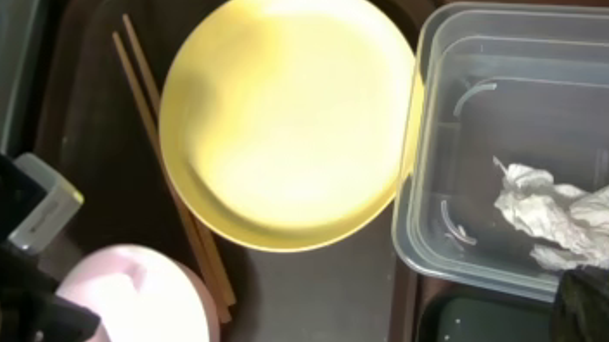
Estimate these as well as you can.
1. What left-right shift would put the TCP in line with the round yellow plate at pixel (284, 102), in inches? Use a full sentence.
The side-to-side move that centers the gripper on the round yellow plate at pixel (284, 102) is 0.4 inches to the right.
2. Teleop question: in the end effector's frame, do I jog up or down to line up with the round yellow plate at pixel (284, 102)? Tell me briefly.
It's down.
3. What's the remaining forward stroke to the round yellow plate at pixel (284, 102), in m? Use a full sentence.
The forward distance from the fingertips along the gripper's pointing direction to the round yellow plate at pixel (284, 102) is 0.295 meters.
